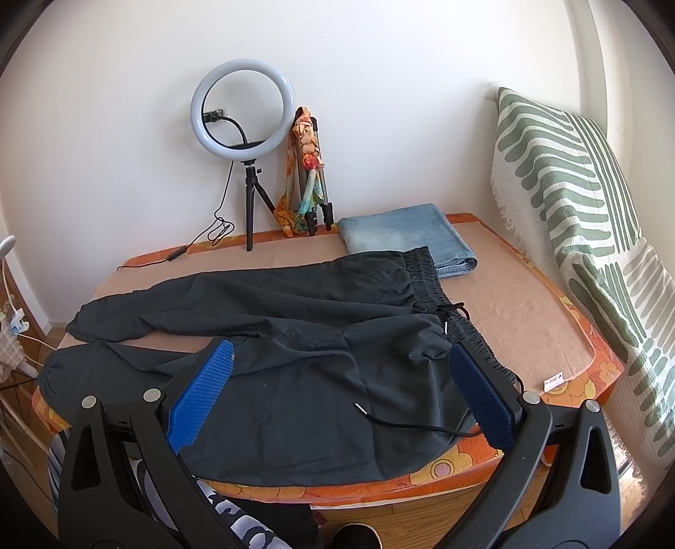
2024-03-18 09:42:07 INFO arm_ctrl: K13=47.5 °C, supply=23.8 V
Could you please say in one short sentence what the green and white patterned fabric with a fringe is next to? The green and white fabric is next to the table.
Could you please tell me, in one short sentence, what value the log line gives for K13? The log line gives K13 as 47.5 °C.
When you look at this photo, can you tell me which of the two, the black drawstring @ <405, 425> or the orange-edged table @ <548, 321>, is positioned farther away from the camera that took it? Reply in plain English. Between the black drawstring @ <405, 425> and the orange-edged table @ <548, 321>, the more distant from the lens is the orange-edged table.
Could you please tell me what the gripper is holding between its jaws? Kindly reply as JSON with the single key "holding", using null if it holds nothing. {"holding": null}
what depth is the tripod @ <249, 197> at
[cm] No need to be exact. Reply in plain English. From the lens, the tripod @ <249, 197> is about 61 centimetres away.
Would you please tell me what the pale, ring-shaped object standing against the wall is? A ring light
